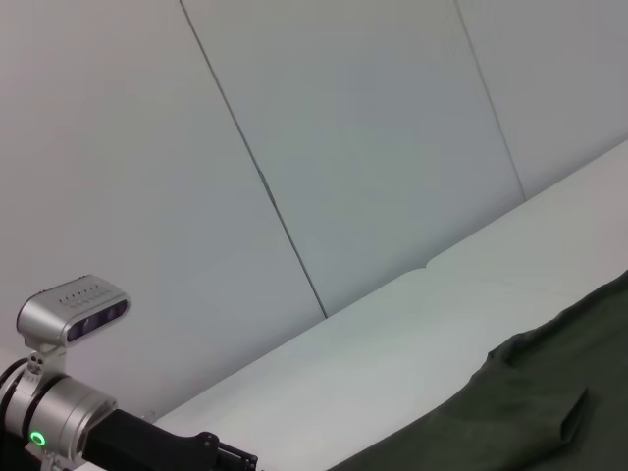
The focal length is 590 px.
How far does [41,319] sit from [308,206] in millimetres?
492

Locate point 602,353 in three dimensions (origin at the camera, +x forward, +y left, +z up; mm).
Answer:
(493, -233, -95)

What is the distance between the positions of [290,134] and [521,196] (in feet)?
1.379

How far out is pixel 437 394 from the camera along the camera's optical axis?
1.808 ft

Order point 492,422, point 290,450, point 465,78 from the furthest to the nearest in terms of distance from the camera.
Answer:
1. point 465,78
2. point 290,450
3. point 492,422

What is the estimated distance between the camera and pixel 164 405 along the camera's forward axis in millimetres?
806

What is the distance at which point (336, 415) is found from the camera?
595mm

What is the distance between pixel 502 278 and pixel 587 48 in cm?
51.4

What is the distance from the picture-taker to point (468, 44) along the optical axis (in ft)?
3.045

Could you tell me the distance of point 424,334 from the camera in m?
0.681

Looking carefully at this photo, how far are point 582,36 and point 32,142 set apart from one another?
2.821ft

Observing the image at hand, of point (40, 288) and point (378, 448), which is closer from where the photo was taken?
point (378, 448)

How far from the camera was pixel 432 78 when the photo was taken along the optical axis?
0.912 metres

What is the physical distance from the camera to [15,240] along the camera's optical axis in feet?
2.363

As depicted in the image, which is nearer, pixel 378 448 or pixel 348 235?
pixel 378 448

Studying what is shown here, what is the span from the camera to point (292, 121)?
834 mm

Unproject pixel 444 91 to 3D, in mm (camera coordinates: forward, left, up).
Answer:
(922, -192, 226)
